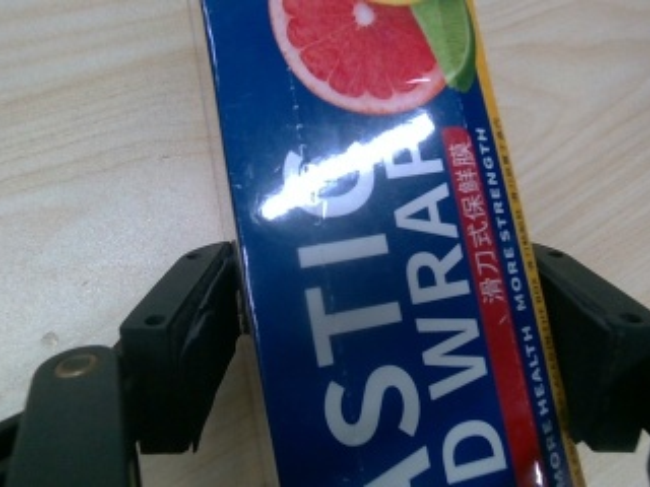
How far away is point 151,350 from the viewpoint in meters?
0.064

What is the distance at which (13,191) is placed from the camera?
0.340 feet

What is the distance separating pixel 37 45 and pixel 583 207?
0.167 m

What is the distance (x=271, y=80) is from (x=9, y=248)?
7.8 centimetres

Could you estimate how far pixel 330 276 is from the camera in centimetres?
6.6

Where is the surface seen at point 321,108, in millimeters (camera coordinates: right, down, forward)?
(0, -21, 69)

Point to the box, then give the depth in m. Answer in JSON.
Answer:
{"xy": [382, 203], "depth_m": 0.069}

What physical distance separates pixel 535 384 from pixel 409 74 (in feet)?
0.178

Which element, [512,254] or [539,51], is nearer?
[512,254]

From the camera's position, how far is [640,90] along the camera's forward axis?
16.0 cm

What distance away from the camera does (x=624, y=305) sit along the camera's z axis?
6.6 cm

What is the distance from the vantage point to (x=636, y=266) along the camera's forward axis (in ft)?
0.487

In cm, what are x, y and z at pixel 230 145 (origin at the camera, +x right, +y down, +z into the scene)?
(-1.4, -1.5, 6.5)

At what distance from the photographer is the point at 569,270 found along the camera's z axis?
77 millimetres

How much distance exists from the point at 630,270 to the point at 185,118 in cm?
15.0

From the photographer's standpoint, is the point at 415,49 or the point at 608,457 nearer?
the point at 415,49

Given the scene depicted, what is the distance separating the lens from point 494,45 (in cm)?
14.6

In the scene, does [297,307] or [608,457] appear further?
[608,457]
